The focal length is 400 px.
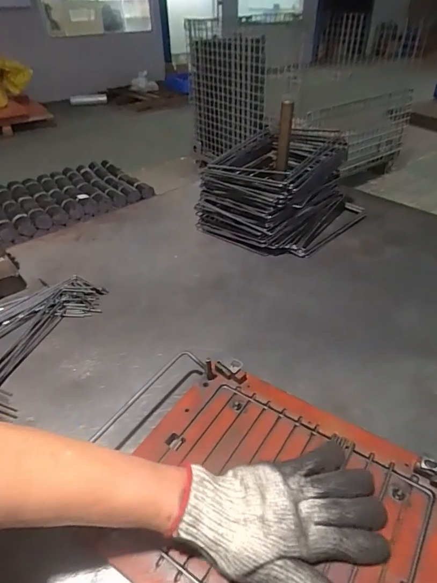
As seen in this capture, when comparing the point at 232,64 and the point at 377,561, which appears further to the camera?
the point at 232,64

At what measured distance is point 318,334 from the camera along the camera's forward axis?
1.857 feet

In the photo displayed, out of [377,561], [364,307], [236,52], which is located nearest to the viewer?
[377,561]

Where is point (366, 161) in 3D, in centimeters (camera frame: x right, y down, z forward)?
(99.9, -87.3, 266.2)

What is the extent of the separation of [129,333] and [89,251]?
0.292 metres

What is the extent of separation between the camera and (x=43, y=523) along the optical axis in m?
0.291

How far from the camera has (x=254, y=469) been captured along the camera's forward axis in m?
0.363

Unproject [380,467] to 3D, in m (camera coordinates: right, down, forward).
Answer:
(0.164, 0.178, 0.400)

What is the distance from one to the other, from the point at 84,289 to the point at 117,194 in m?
1.737

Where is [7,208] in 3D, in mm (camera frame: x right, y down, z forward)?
(-1166, -459, 2188)

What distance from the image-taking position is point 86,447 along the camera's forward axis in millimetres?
314

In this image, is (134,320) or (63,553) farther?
(134,320)

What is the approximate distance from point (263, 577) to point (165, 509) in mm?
93

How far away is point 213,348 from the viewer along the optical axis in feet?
1.846

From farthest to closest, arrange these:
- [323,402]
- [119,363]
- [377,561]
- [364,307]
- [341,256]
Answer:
[341,256] > [364,307] > [119,363] > [323,402] > [377,561]

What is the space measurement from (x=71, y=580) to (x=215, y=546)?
0.138 meters

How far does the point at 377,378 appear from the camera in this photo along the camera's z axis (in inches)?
19.85

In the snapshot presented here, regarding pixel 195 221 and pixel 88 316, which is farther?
pixel 195 221

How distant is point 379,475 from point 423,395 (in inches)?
5.34

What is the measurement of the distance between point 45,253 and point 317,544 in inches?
28.23

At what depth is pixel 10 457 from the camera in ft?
0.897

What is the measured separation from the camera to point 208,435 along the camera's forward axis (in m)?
0.440

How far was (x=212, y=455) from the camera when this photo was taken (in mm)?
425
